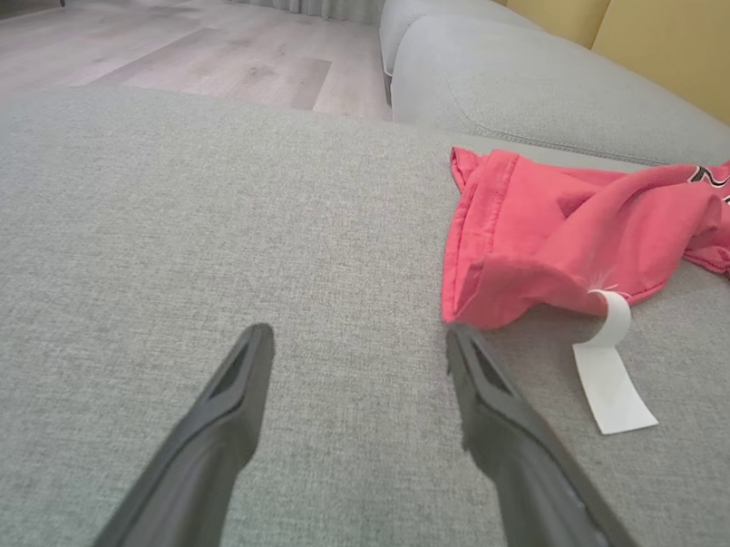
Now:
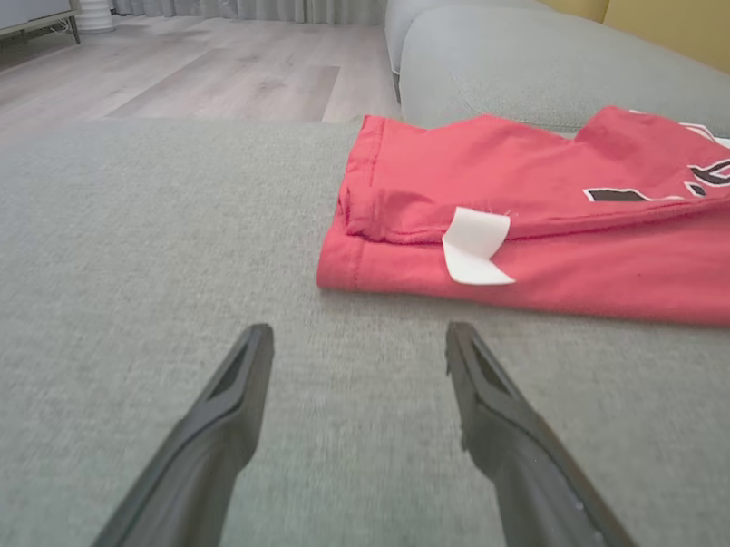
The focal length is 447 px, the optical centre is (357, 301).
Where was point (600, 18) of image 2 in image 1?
[589, 44]
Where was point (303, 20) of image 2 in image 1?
[297, 10]
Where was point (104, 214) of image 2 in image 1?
[115, 179]
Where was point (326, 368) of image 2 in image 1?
[345, 346]
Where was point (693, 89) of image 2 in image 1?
[673, 122]
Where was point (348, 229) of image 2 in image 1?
moved
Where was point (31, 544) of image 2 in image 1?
[52, 495]
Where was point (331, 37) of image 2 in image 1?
[324, 31]
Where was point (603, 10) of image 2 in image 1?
[592, 36]
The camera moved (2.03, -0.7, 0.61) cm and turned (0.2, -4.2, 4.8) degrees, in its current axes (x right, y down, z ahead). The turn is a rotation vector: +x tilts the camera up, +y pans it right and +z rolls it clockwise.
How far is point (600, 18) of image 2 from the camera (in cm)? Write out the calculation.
In image 1: (589, 44)
Lens distortion: too large to triangulate
Depth: about 140.4 cm
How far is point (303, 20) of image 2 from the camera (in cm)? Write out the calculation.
In image 1: (297, 10)
Lens distortion: small
With the camera's turn undone = (297, 10) rotated by (-0.2, 4.2, -4.8) degrees = (306, 19)
Parallax in x = 306 - 303 = 3 px, too small to triangulate
Depth: about 316.4 cm
